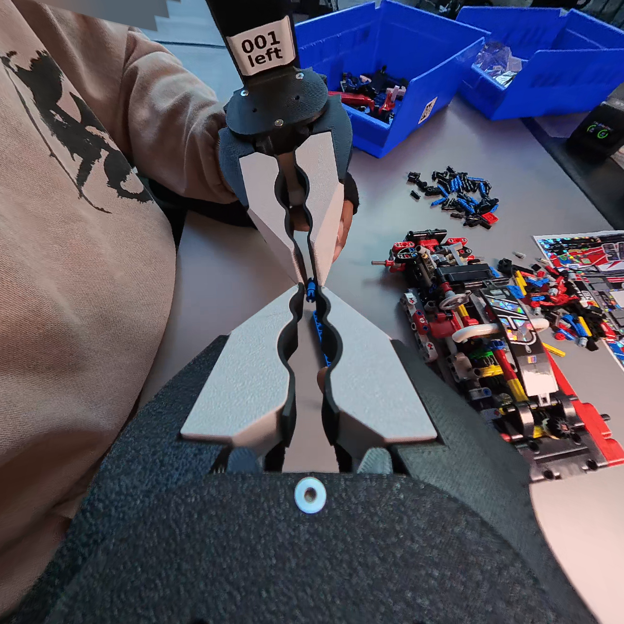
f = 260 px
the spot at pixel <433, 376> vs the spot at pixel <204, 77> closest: The spot at pixel <433, 376>.
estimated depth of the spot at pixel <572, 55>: 42.0 centimeters.
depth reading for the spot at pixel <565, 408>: 18.0 centimeters.
